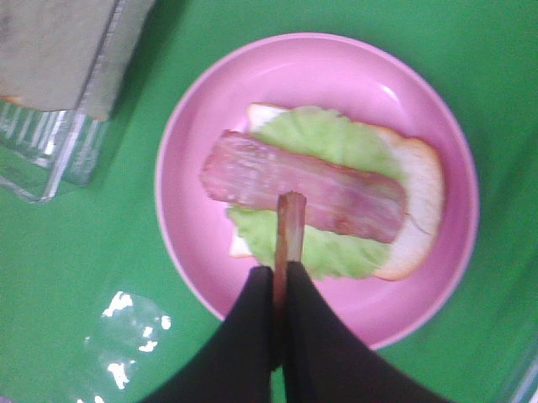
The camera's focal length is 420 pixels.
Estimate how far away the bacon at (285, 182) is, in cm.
27.2
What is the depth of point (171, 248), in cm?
28.7
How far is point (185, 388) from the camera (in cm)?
6.5
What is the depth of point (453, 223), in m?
0.266
